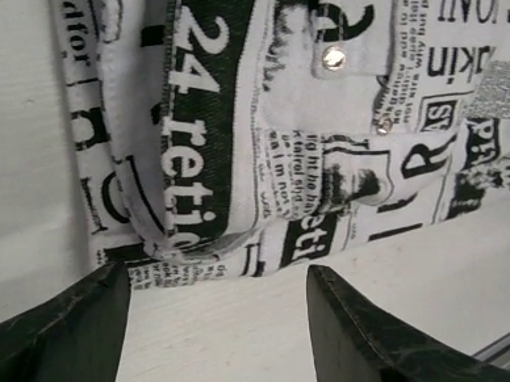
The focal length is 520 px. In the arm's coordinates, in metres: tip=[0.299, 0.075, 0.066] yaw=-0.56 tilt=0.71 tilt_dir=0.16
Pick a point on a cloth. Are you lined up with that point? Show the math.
Cloth: pixel (306, 79)
Going straight down, the gripper lands at: (178, 244)
Gap right in the picture ≈ 0.051 m
Gap up in the picture ≈ 0.047 m
Picture right, in the arm's axes = (cos(yaw), sin(yaw)) = (cos(-0.56), sin(-0.56)) = (0.847, -0.531)
Picture up, in the arm's axes = (-sin(yaw), cos(yaw)) = (0.531, 0.847)
Move = gap right × picture right + gap up × picture up = 0.051 × (0.847, -0.531) + 0.047 × (0.531, 0.847) = (0.068, 0.013) m
New position = tip + move = (0.299, 0.075) + (0.068, 0.013) = (0.367, 0.088) m
Distance to move = √(0.068² + 0.013²) = 0.069 m
Lined up (within 0.02 m)? 0.069 ≥ 0.02, so no
